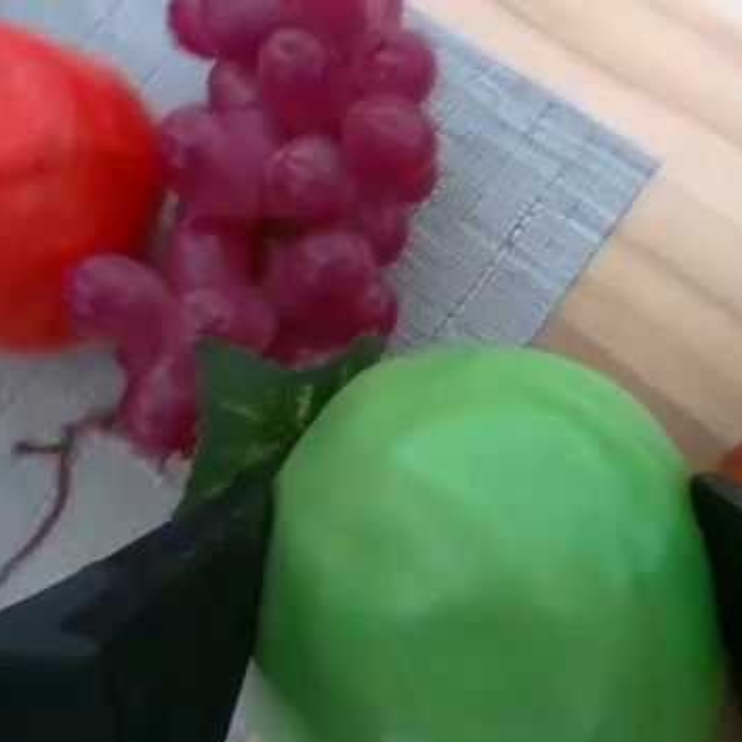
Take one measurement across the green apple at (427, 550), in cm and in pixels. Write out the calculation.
Physical size ≈ 6.1 cm
Edge pixels: (270, 550), (705, 550)
Size in pixels = 705 - 270 = 435 px
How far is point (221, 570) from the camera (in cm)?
8.2
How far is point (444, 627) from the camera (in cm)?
8.0
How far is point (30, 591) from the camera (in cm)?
16.3
